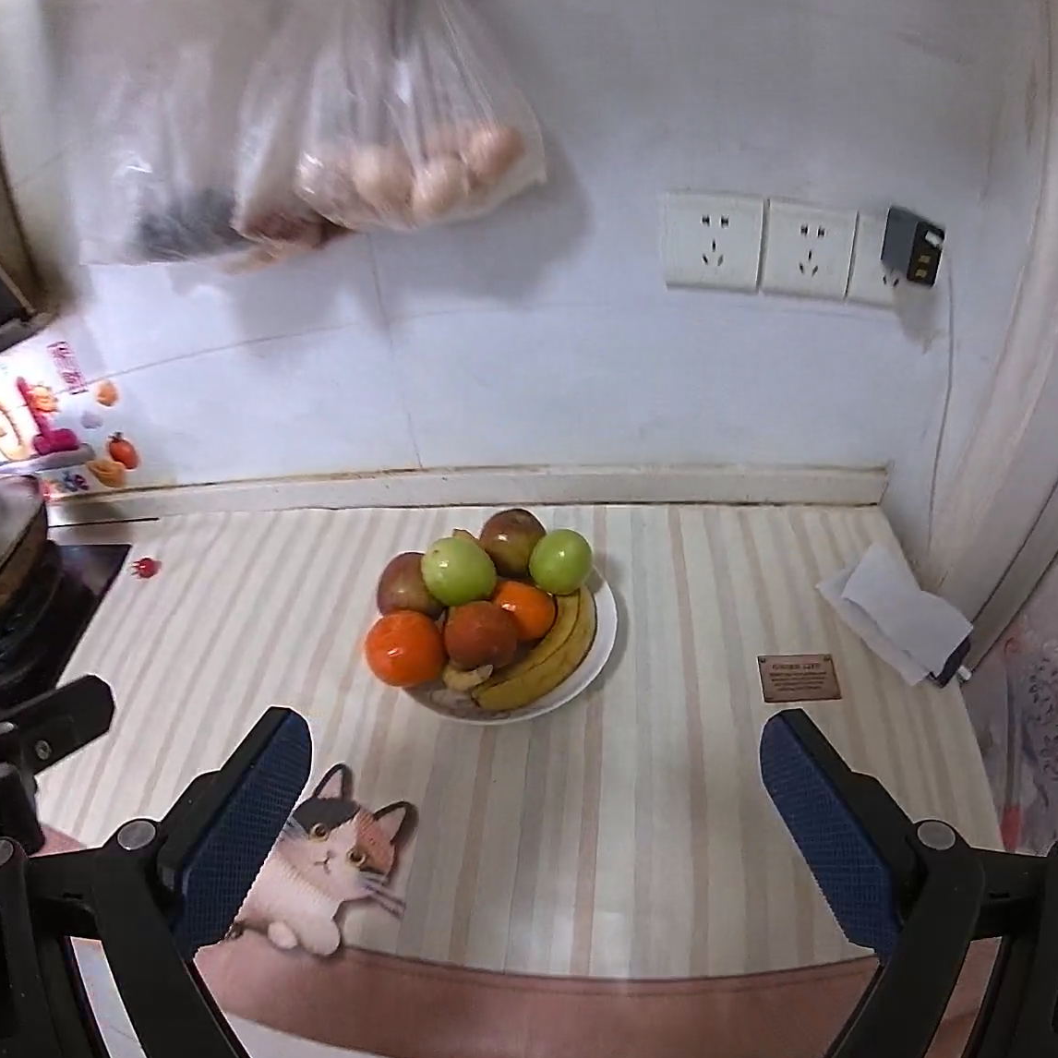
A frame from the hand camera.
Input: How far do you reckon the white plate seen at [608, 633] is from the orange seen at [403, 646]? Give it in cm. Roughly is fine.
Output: around 17 cm
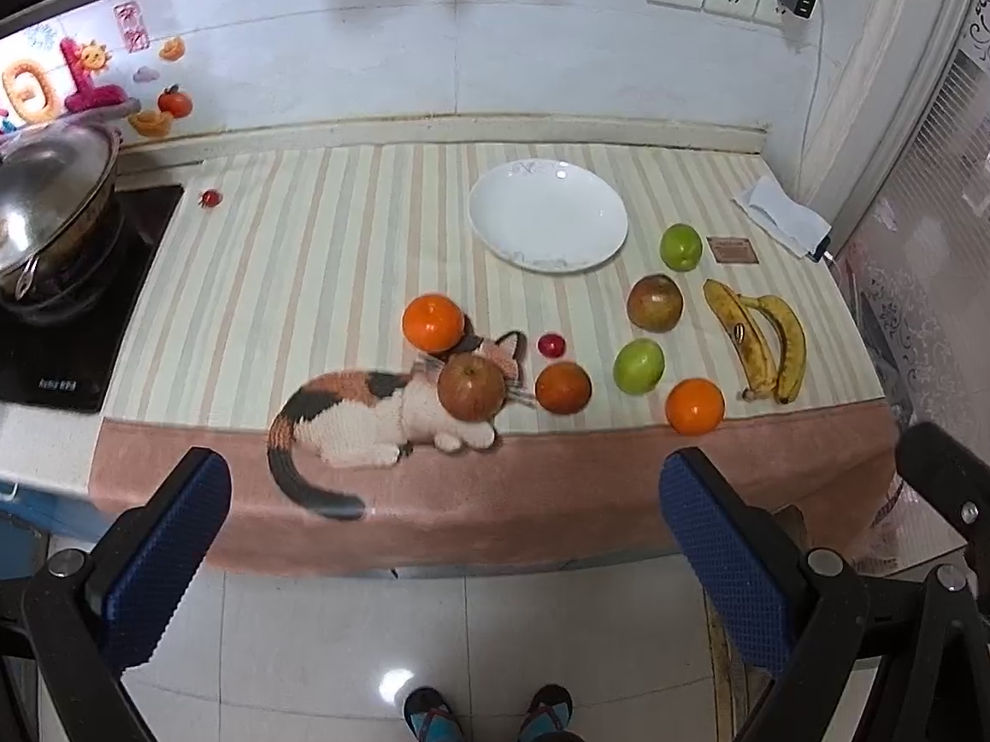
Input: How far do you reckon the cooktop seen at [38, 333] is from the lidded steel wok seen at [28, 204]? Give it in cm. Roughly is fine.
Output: around 20 cm
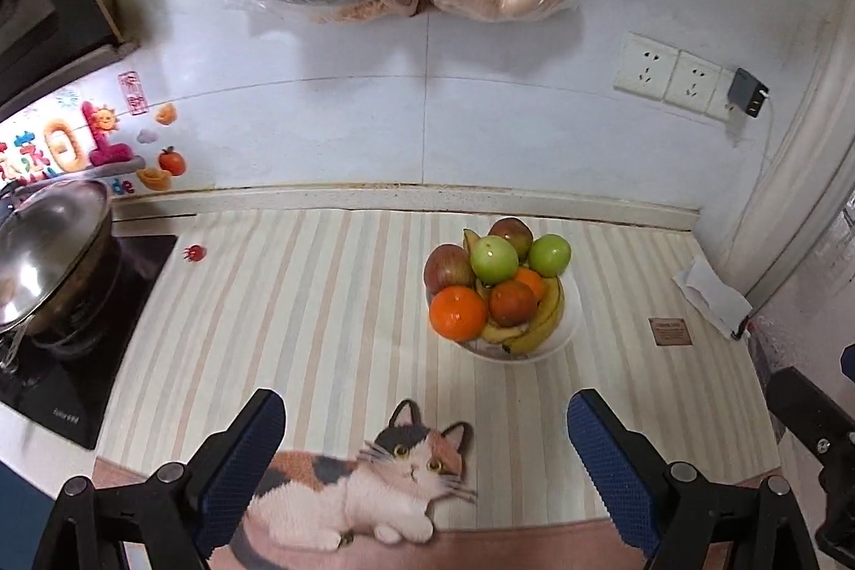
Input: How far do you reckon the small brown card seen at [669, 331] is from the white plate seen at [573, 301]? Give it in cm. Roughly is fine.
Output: around 18 cm
